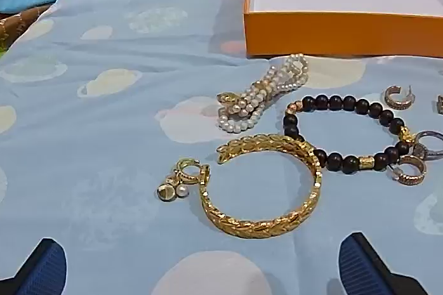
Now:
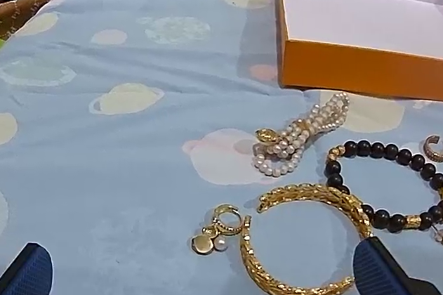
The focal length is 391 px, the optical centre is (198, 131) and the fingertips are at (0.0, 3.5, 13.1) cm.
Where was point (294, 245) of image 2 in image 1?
[250, 188]
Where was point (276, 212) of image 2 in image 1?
[235, 162]
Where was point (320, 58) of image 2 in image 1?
[279, 25]
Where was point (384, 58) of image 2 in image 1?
[343, 19]
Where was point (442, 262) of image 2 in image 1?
[399, 200]
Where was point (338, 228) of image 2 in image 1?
[292, 171]
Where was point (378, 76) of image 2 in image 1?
[340, 37]
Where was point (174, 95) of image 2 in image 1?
[150, 74]
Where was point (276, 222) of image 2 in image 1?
[234, 171]
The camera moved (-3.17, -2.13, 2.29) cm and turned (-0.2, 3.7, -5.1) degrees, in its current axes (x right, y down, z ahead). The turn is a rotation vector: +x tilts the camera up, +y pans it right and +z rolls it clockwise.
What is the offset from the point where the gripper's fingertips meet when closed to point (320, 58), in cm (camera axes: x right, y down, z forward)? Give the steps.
Match in image 1: (279, 25)
Lens distortion: small
Without the rotation = (279, 25) rotated by (0.2, -3.7, 5.1) degrees = (262, 31)
Disparity in x = 262 - 320 = -58 px
Pixels from centre = 262 - 198 = 64 px
Depth = (focal length * move right - pixels from centre * move ahead) / disparity = (391 * (-3.17) - 64 * 2.29) / (-58) = (-1239.47 - 146.56) / (-58) = -1386.03 / (-58) = 23.9 cm
Right of the camera: about 7.8 cm
Down from the camera: about -4.7 cm
Offset = (right, down, depth) - fingertips = (7.8, -4.7, 23.9) - (0.0, 3.5, 13.1) = (7.8, -8.2, 10.8) cm
Between the fingers? no
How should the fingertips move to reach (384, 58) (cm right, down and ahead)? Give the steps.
Match in image 1: (343, 19)
Lens distortion: too large to triangulate
Estimated depth: about 22.2 cm
Right of the camera: about 11.6 cm
Down from the camera: about -4.5 cm
Offset = (right, down, depth) - fingertips = (11.6, -4.5, 22.2) - (0.0, 3.5, 13.1) = (11.6, -8.0, 9.1) cm
Between the fingers? no
